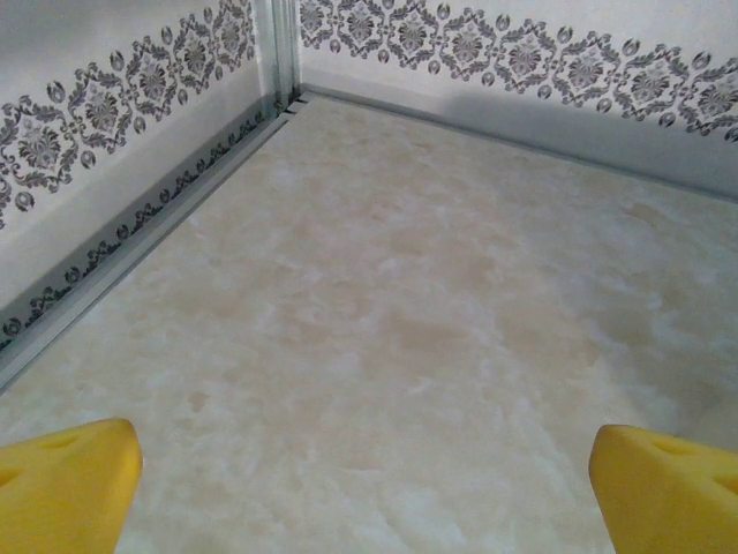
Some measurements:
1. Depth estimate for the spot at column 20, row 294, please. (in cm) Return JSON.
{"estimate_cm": 34}
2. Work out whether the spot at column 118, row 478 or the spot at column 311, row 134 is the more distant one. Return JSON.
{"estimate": "spot at column 311, row 134"}
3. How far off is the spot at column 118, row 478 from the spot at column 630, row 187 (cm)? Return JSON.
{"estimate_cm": 48}
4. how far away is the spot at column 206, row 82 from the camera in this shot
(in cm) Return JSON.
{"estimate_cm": 46}
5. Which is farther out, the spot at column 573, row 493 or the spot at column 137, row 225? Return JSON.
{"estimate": "spot at column 137, row 225"}
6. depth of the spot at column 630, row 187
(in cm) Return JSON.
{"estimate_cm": 43}
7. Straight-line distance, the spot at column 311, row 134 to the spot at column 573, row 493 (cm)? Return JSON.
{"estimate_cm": 39}
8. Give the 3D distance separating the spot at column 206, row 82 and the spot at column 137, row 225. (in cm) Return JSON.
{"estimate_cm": 16}
